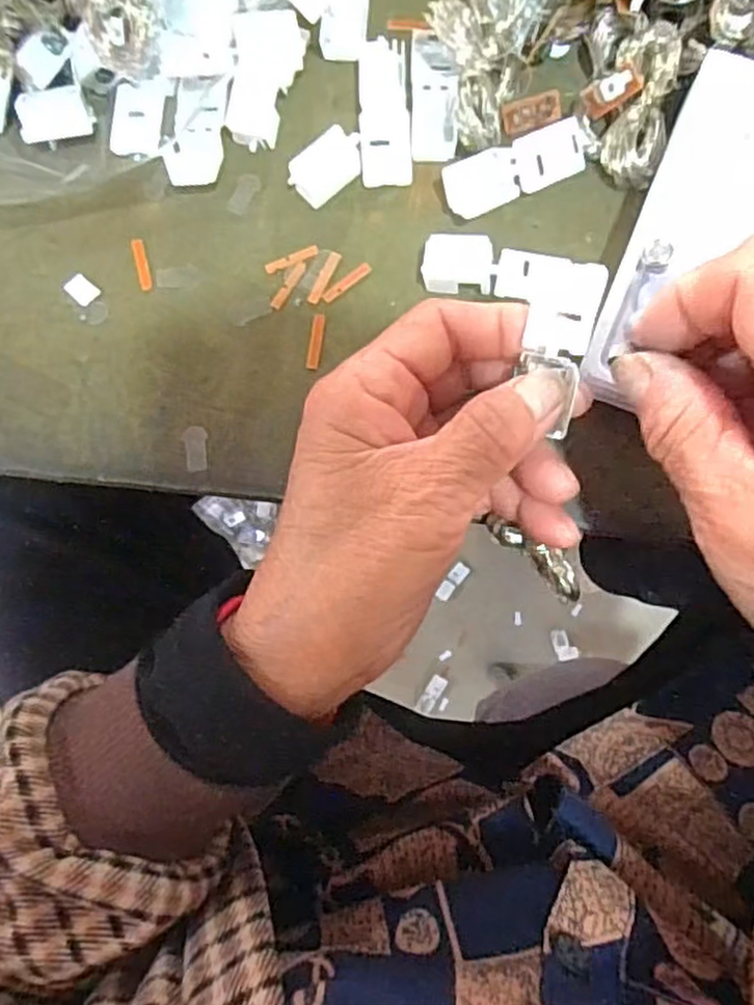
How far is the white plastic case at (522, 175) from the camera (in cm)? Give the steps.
Edges: (444, 198), (583, 144)
Real span ≈ 5.7 cm
Span in the image = √((583 − 444)² + (198 − 144)²) = 149 px
Focal length ≈ 720 px
Distance from the camera = focal length × real span ÷ span in the image = 720 × 5.7 ÷ 149 = 27.5 cm
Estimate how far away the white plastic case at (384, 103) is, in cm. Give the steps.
Edges: (379, 36), (389, 187)
Real span ≈ 6.0 cm
Span in the image = √((389 − 379)² + (187 − 36)²) = 151 px
Distance from the camera = focal length × real span ÷ span in the image = 720 × 6.0 ÷ 151 = 28.6 cm
